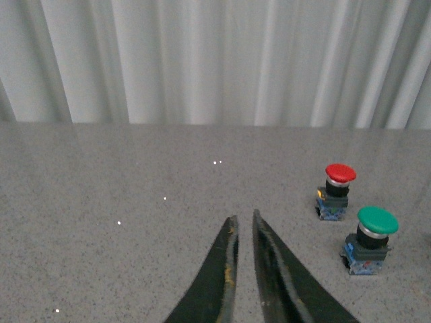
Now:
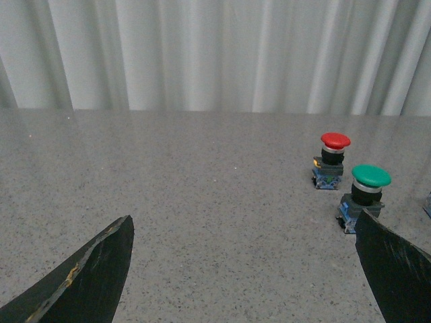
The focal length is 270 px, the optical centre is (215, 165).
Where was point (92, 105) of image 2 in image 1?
[92, 118]
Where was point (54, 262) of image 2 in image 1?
[54, 310]
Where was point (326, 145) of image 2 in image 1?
[331, 178]
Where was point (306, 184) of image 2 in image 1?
[310, 213]
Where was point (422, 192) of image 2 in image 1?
[428, 222]
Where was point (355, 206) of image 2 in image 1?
[361, 249]
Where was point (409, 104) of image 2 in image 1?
[415, 117]
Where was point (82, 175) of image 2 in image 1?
[82, 204]
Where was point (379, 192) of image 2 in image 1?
[385, 238]
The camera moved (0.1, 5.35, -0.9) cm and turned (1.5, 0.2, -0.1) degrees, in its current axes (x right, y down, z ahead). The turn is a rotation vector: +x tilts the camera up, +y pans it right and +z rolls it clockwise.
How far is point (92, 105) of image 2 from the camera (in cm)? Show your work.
Same point in image 1: (92, 118)
Lens distortion: small
With the camera's turn undone = (92, 118) rotated by (-1.5, -0.2, 0.1) degrees = (91, 125)
Parallax in y = 125 - 105 = 20 px
Pixels from centre = 125 - 165 = -40 px
Depth = (focal length * move down - pixels from centre * move ahead) / parallax = (270 * 5.35 - (-40) * (-0.9)) / 20 = (1444.5 - 36) / 20 = 1408.5 / 20 = 70.4 cm
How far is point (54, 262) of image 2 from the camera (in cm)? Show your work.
Same point in image 1: (54, 310)
Lens distortion: small
With the camera's turn undone = (54, 310) rotated by (-1.5, -0.2, 0.1) degrees = (50, 319)
Parallax in y = 319 - 262 = 57 px
Pixels from centre = 319 - 165 = 154 px
Depth = (focal length * move down - pixels from centre * move ahead) / parallax = (270 * 5.35 - 154 * (-0.9)) / 57 = (1444.5 - (-138.6)) / 57 = 1583.1 / 57 = 27.8 cm
